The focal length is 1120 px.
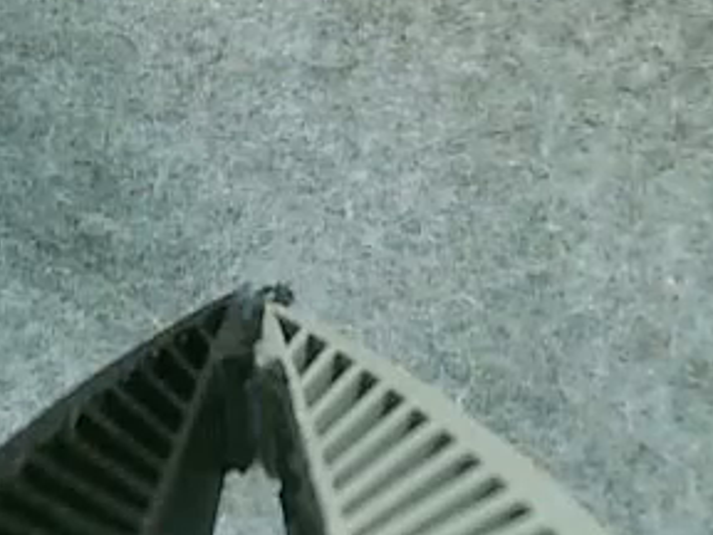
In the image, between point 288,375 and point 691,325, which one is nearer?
point 288,375

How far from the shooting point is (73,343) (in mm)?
193

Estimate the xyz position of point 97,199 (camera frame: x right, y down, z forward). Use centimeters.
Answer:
(-4.7, -1.2, 20.0)

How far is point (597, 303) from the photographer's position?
0.206m

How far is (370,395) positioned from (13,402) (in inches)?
3.92

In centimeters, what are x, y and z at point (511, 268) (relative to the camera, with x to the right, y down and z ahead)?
(2.8, 0.0, 20.6)

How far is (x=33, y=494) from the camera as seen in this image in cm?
9.5

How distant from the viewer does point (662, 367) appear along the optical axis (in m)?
0.204

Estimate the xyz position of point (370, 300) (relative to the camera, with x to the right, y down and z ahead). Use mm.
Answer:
(2, 6, 201)

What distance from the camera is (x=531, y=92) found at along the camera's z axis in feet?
0.708

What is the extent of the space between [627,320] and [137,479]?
0.126 meters

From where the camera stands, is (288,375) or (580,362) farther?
(580,362)

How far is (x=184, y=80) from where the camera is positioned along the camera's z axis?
8.19 inches

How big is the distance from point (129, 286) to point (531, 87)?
0.280 ft

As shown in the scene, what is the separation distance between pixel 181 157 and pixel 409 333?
52mm

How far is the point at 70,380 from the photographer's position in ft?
0.626

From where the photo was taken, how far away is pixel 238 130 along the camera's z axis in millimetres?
206

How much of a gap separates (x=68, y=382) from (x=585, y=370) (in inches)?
3.55

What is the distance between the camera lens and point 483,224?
0.208 metres

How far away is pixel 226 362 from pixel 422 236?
91mm
